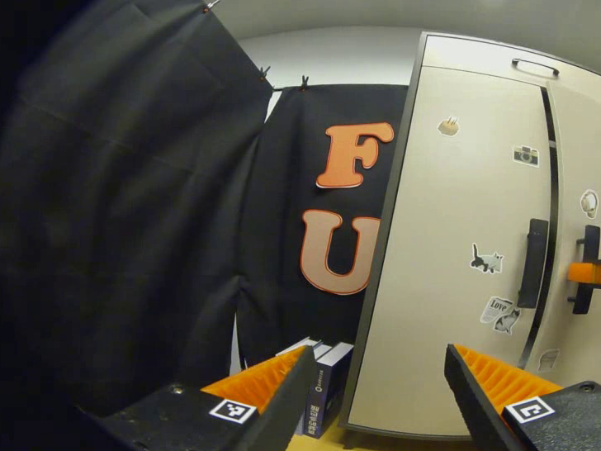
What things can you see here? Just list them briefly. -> Cabinet, stickers, black curtain, letters, boxes, gripper fingers
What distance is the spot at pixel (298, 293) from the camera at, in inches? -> 40.5 in.
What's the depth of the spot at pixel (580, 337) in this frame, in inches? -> 7.8 in.
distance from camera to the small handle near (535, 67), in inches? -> 11.5 in.
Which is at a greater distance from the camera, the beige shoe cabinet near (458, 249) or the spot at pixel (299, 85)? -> The spot at pixel (299, 85).
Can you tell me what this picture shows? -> A gripper with orange-lined fingers faces a pale cabinet decorated with stickers, beside black cloth hung with big letters.
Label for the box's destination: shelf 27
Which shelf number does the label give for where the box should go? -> The label says the box should go on shelf 27.
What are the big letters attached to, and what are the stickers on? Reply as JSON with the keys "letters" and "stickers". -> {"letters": "black cloth", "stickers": "cabinet doors"}
